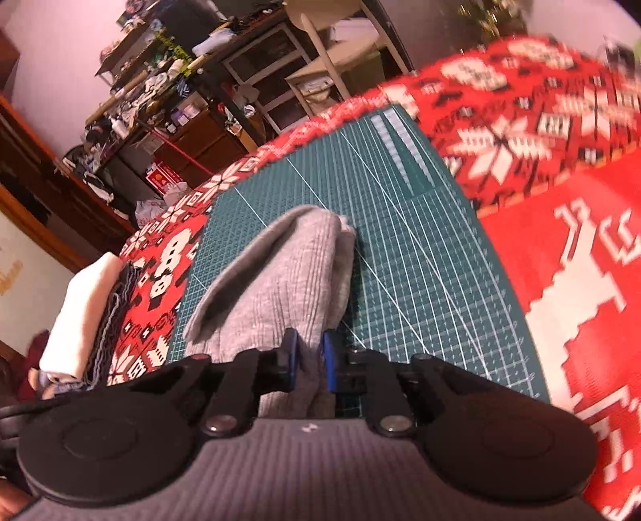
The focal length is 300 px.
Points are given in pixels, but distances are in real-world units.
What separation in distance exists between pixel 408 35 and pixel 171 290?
1.549 m

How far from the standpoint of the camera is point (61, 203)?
79.77 inches

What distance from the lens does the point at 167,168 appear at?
5.853ft

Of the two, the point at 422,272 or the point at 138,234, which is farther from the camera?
the point at 138,234

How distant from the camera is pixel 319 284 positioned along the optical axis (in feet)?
0.501

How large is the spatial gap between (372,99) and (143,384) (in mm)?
420

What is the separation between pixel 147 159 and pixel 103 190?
472mm

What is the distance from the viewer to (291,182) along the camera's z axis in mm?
334

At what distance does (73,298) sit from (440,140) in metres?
0.546

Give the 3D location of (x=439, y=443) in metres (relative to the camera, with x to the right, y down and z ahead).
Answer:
(0.025, 0.035, 0.046)

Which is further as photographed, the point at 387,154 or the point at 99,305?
the point at 99,305

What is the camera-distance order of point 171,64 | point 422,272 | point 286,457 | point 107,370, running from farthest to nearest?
point 171,64
point 107,370
point 422,272
point 286,457

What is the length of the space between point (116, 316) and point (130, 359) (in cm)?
9.9

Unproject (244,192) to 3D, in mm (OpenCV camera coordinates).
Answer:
(-86, -96, 387)

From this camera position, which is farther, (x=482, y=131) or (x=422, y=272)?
(x=482, y=131)

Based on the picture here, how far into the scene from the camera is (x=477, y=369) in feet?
0.408

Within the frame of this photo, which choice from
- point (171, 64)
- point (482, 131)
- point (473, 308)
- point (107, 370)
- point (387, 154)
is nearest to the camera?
point (473, 308)

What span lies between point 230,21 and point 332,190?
5.172ft

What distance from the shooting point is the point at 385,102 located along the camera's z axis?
13.44 inches

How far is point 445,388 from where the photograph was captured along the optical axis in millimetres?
65

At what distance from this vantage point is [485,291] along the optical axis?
14.5 centimetres

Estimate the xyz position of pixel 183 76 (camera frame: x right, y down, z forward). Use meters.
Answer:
(-0.720, -1.080, 1.352)

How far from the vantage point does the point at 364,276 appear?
7.85 inches
